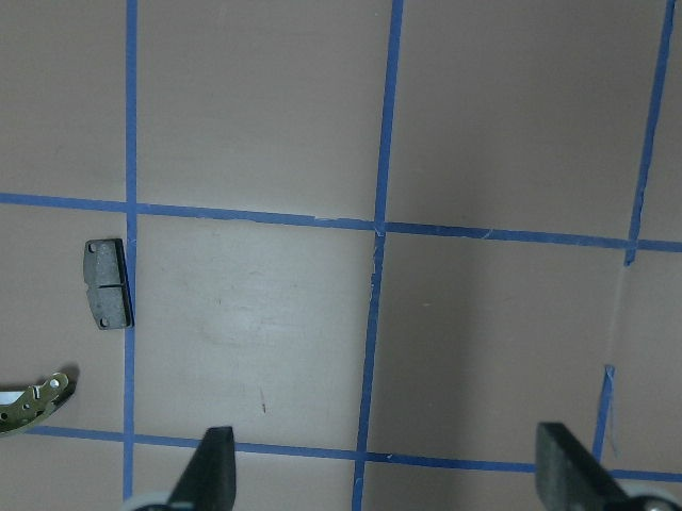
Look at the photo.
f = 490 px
How far is the spot at (x=263, y=277) from where the picture was taken in meters?
0.485
How far is the spot at (x=619, y=85) from where the picture was taken in meters?
0.453
How far is the spot at (x=296, y=336) from where the picture was taken in meters?
0.493
